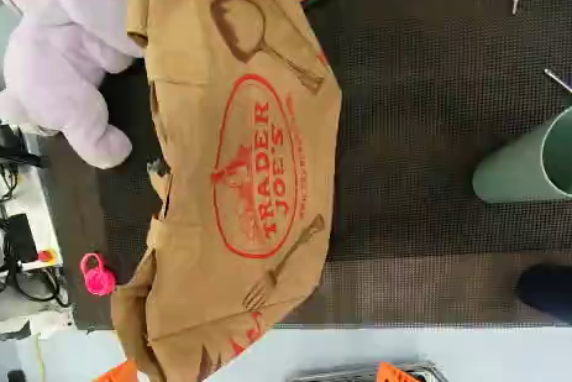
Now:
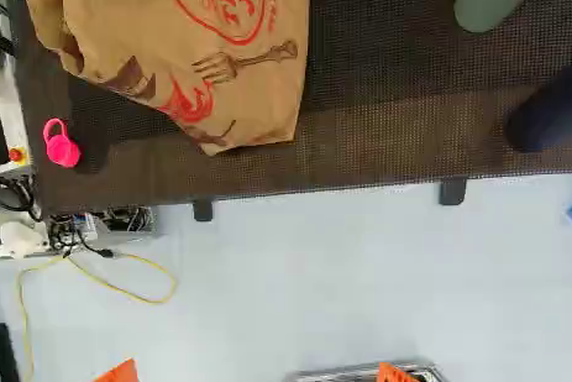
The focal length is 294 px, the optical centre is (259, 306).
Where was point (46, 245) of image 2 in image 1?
[71, 325]
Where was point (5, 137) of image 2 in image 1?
[32, 235]
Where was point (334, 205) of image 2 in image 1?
hidden
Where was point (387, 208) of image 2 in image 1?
hidden
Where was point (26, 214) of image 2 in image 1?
[53, 302]
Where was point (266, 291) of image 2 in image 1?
[278, 345]
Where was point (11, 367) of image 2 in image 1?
out of view
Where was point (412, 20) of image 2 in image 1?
[430, 187]
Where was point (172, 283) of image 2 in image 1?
hidden
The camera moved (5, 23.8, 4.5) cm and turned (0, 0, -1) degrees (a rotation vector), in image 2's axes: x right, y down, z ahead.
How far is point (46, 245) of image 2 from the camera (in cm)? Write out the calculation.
Match in image 1: (71, 325)
Lens distortion: small
Without the rotation = (71, 325) rotated by (0, 0, 1) degrees = (71, 322)
Disparity in y = 322 - 245 = 77 px
Pixels from centre = 322 - 306 = 16 px
Depth = (focal length × move down - pixels from centre × move ahead) / disparity = (294 × 23.8 - 16 × 4.5) / 77 = (6997.2 - 72) / 77 = 6925.2 / 77 = 89.9 cm
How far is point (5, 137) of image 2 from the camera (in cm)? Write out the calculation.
Match in image 1: (32, 235)
Lens distortion: too large to triangulate
Depth by eye ≈ 72.8 cm
